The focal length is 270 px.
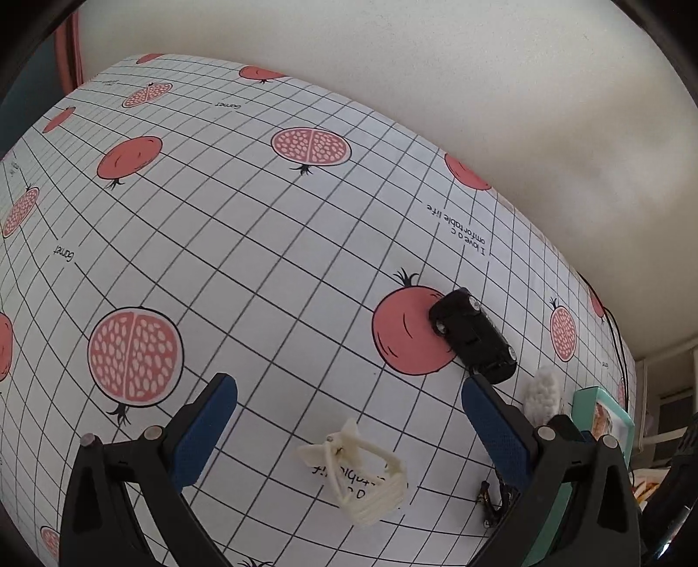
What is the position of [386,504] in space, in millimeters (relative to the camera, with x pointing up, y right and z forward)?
(-90, 16, 91)

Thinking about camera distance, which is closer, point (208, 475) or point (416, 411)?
point (208, 475)

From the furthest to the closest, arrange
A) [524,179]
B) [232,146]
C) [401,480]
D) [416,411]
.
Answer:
1. [524,179]
2. [232,146]
3. [416,411]
4. [401,480]

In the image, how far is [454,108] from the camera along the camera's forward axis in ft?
0.867

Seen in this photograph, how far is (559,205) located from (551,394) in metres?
0.296

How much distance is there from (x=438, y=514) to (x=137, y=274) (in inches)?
9.68

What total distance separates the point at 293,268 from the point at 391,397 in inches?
3.84

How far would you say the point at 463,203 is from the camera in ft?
0.773

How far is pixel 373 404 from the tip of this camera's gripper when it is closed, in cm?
3.2

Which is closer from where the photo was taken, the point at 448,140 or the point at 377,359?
the point at 377,359

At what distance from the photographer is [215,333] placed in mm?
133

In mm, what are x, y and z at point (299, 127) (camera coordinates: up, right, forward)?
(161, -47, 211)

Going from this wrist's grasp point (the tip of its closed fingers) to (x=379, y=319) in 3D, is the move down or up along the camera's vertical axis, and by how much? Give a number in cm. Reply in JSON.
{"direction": "up", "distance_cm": 2.3}

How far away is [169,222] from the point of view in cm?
14.5

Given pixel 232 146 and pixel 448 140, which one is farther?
pixel 448 140

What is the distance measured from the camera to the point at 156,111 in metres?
0.176

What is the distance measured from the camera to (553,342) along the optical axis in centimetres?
21.2

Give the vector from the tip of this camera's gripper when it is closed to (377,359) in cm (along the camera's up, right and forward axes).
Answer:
(-0.1, 1.7, 2.5)

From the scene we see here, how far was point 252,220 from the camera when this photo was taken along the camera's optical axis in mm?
164

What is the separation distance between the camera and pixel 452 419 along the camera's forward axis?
0.506 feet

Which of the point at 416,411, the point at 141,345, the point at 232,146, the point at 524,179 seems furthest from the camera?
the point at 524,179

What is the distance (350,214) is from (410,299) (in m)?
0.075

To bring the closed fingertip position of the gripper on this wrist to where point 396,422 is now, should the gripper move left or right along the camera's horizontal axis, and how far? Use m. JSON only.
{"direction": "right", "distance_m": 0.028}

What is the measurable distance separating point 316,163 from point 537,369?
0.262 metres

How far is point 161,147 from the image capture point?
0.536ft

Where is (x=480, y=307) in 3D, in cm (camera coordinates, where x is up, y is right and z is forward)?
(-0.5, 8.1, 15.2)

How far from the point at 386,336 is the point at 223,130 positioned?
8.79 inches
